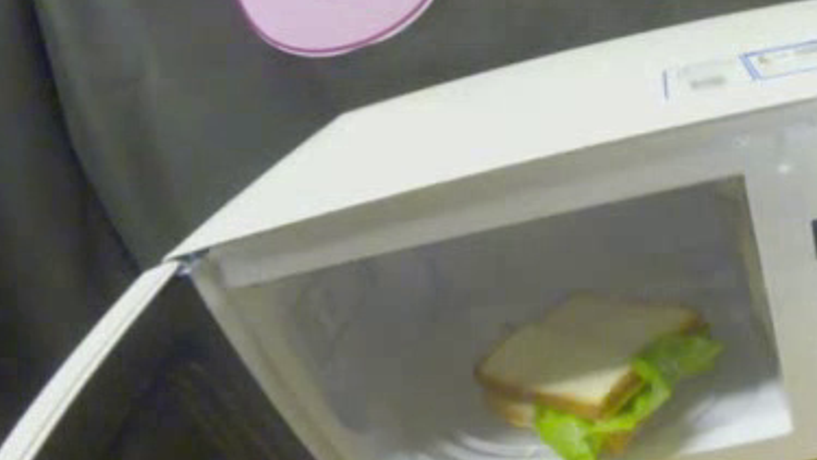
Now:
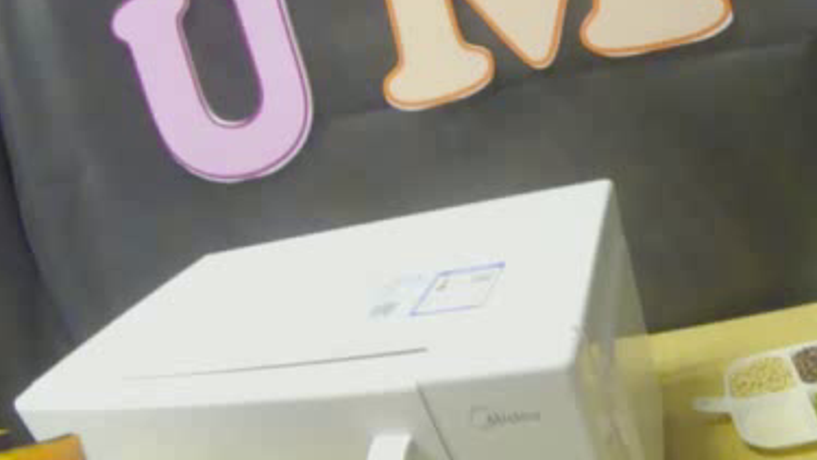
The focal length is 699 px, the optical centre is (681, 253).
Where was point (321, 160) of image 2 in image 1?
[448, 19]
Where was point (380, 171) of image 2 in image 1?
[531, 22]
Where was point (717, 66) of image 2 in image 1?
out of view
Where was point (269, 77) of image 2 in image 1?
out of view
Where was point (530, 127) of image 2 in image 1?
out of view
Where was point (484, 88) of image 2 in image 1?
out of view
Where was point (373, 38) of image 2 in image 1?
out of view
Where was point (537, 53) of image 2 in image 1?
out of view
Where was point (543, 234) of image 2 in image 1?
out of view
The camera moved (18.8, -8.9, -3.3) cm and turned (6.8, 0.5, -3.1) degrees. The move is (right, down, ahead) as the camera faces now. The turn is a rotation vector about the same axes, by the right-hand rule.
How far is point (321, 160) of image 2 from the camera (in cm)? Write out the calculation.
Match in image 1: (448, 19)
Lens distortion: too large to triangulate
Depth ≈ 71.2 cm
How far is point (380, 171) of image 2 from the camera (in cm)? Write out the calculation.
Match in image 1: (531, 22)
Lens distortion: too large to triangulate
Depth ≈ 71.9 cm
